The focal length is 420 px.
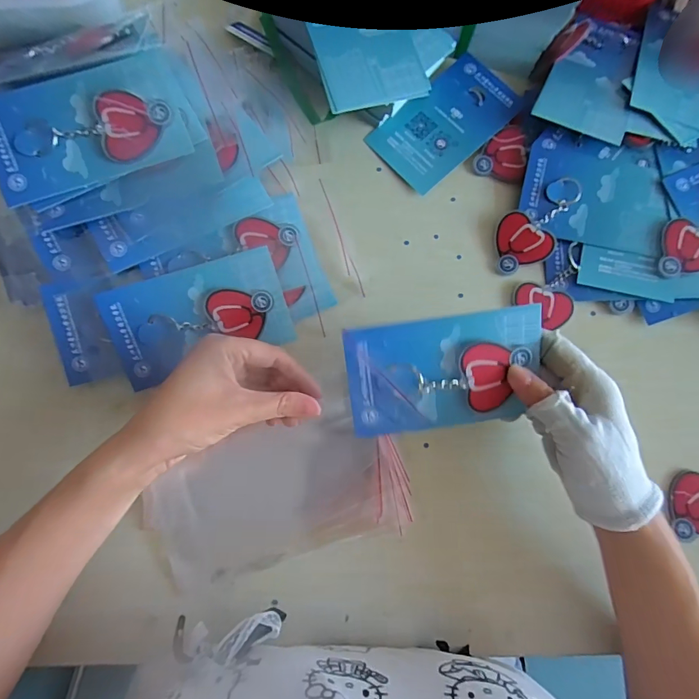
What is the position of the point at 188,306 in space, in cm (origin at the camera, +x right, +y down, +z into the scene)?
(-12.7, -3.4, 33.0)

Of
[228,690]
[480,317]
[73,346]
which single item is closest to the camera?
[228,690]

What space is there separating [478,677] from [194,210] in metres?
0.363

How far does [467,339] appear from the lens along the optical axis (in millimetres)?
281

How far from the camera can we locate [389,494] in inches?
13.01

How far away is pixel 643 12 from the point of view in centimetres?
41.0

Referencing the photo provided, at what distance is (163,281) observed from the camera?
0.324m

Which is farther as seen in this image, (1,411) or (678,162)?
(678,162)

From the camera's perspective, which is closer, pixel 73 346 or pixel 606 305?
pixel 73 346

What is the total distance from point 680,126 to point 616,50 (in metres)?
0.097

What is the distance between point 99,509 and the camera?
0.839 feet

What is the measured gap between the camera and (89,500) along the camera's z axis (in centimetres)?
24.5

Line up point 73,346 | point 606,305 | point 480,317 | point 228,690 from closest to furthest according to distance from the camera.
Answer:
1. point 228,690
2. point 480,317
3. point 73,346
4. point 606,305

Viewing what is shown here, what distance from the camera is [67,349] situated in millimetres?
324

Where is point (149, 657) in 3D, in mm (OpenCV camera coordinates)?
(-147, 226, 306)

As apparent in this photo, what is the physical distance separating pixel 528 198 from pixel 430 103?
0.129m

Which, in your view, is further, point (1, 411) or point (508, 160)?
point (508, 160)

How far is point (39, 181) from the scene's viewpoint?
29.9cm

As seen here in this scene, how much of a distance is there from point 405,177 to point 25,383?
0.365m

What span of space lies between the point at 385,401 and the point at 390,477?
7.9 cm

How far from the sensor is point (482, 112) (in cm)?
39.2

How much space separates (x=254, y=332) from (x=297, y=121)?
0.200m

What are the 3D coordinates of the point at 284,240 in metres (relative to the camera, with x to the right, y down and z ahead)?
(-0.054, -0.090, 0.346)
